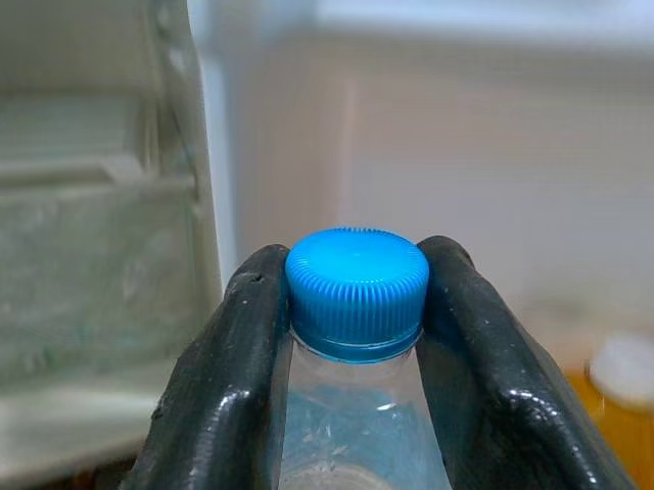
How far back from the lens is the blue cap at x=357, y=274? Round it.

Approx. 8 centimetres.

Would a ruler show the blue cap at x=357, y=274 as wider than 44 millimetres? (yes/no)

No.

